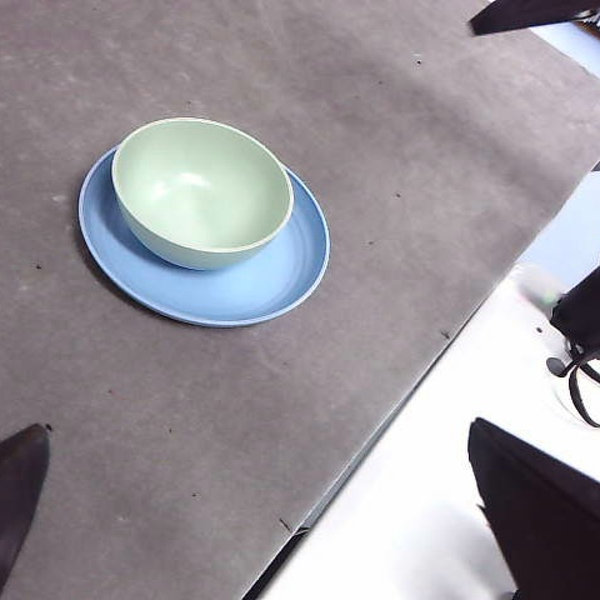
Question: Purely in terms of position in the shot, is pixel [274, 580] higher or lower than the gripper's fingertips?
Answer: lower

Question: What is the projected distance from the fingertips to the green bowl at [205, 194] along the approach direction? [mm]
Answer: about 385 mm

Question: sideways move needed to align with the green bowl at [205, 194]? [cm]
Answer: 4.9 cm to the left

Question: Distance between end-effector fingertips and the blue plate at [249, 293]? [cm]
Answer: about 32.7 cm

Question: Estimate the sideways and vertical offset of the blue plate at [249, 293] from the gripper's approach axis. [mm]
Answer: 10 mm to the left, 80 mm down

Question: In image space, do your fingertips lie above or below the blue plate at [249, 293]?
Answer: below

